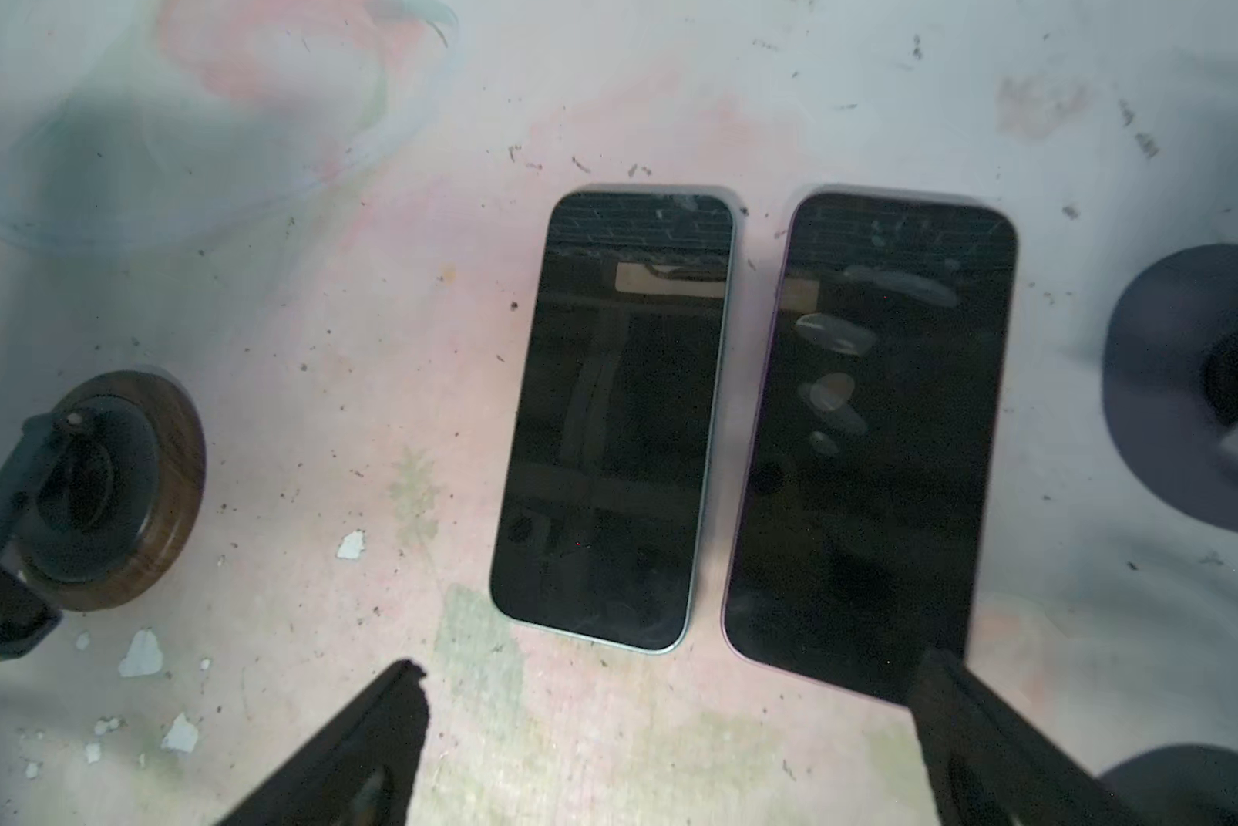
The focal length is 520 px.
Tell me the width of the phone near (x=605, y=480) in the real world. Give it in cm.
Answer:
Something like 7.0 centimeters.
